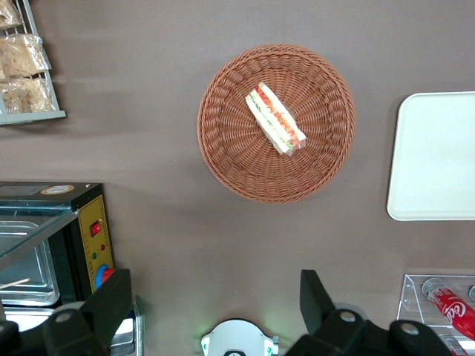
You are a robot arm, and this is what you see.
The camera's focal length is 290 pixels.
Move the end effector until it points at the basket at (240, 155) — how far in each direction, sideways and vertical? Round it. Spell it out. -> right two centimetres and up three centimetres
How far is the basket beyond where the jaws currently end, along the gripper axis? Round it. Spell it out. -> forty-five centimetres
